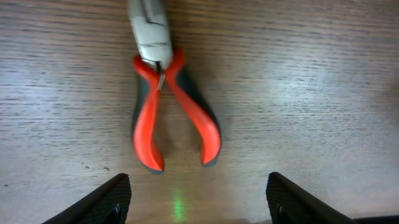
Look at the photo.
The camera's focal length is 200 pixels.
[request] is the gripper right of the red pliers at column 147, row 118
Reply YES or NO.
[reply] YES
